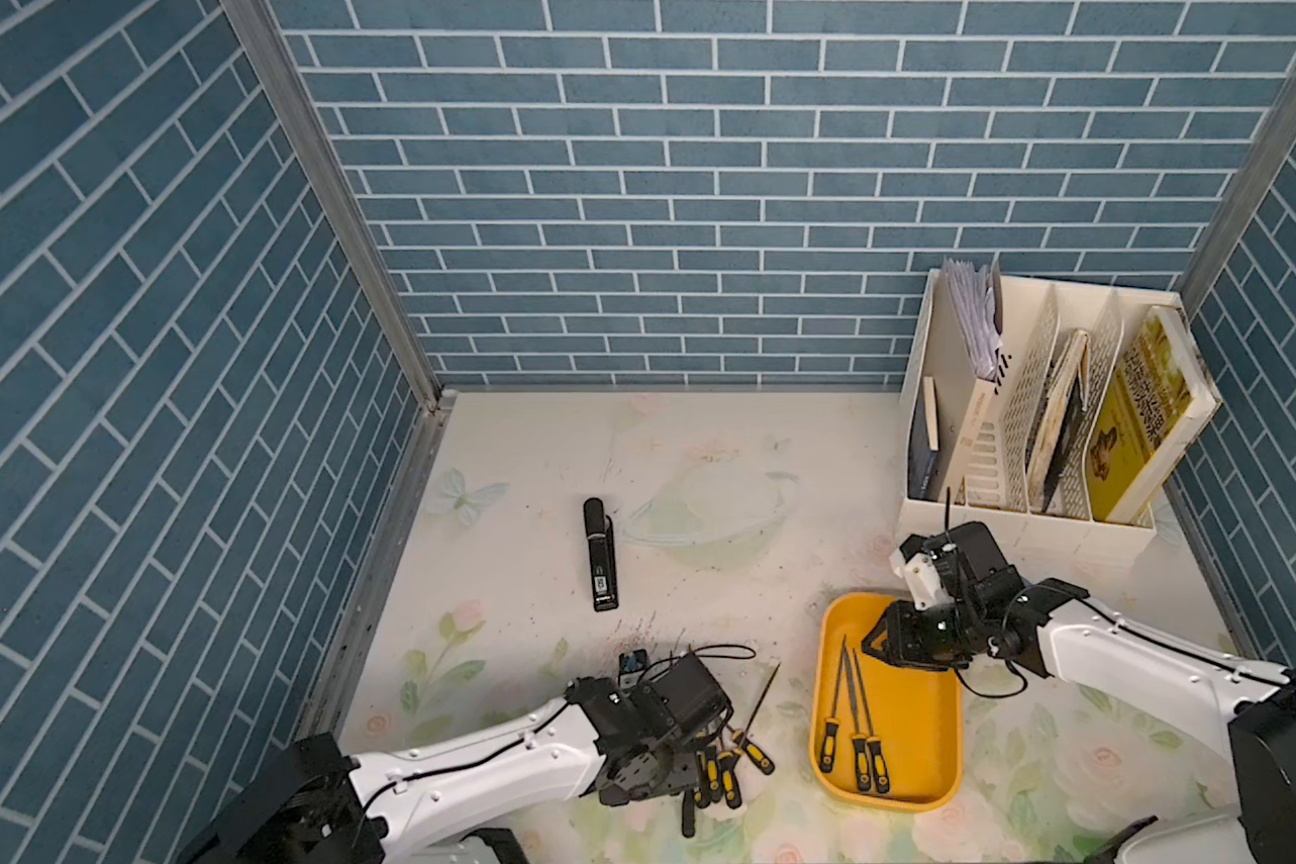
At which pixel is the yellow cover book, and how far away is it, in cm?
(1165, 402), 90.1 cm
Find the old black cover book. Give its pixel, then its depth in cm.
(1052, 456), 103.5 cm
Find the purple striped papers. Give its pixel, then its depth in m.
(975, 288), 0.936 m
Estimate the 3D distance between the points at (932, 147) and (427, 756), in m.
0.870
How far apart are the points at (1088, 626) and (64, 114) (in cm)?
93.7
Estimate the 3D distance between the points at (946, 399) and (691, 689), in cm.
50.5
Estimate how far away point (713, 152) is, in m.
0.954
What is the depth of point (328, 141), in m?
0.935
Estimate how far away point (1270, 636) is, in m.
0.968
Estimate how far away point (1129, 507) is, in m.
1.002
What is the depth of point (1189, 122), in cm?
93.4
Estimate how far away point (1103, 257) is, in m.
1.078
